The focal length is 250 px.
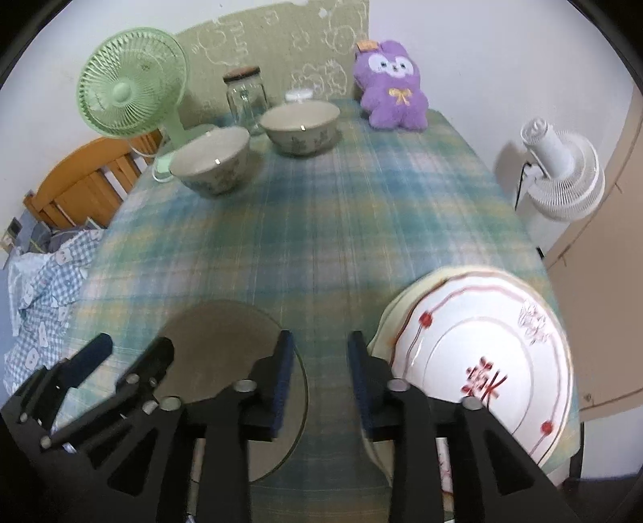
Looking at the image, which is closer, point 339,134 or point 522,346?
point 522,346

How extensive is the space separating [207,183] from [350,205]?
0.186 meters

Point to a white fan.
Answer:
(563, 173)

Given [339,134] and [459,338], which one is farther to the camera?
[339,134]

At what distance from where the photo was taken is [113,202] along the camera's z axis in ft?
2.086

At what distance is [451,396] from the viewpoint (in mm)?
151

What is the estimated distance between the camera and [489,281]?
172 millimetres

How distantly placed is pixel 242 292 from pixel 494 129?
0.756 metres

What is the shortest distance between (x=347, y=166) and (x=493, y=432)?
1.166ft

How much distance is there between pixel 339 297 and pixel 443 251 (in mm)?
128

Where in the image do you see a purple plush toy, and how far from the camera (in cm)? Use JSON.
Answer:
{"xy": [392, 89], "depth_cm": 34.0}

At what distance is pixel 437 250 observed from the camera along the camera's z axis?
0.251m

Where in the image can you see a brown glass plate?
(225, 334)

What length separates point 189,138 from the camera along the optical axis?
42.1 centimetres

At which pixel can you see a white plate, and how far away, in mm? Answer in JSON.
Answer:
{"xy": [482, 354], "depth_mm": 164}

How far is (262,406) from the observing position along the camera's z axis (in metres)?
0.073

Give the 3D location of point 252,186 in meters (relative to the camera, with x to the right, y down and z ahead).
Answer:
(-0.096, -0.128, 0.332)

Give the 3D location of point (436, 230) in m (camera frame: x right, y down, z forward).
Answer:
(0.136, -0.053, 0.264)

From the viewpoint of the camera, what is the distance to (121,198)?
648 mm

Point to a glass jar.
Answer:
[245, 97]

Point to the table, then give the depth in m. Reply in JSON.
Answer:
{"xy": [322, 225], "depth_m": 0.280}

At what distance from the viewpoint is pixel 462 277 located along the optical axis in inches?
6.92

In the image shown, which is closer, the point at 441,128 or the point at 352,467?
the point at 352,467
